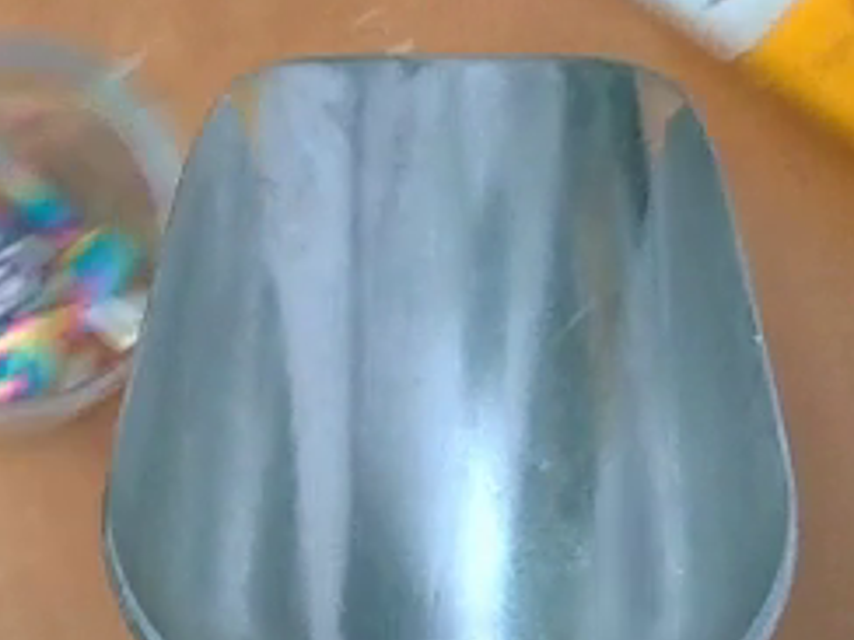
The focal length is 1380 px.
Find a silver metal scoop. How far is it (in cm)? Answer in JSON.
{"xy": [453, 533], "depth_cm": 11.8}
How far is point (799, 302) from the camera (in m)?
0.400
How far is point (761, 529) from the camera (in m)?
0.112
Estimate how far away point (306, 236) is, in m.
0.138
